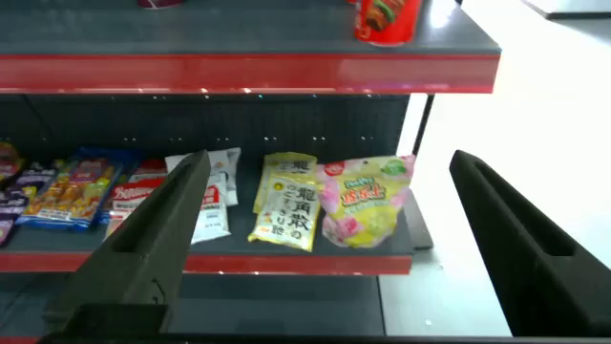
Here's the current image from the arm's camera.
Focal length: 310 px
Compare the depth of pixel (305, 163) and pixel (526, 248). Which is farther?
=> pixel (305, 163)
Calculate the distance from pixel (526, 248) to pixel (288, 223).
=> ~591 millimetres
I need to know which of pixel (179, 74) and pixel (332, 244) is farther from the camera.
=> pixel (332, 244)
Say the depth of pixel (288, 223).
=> ~659 millimetres
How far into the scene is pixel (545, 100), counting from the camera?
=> ~1918 millimetres
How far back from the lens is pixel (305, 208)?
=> ~686 millimetres
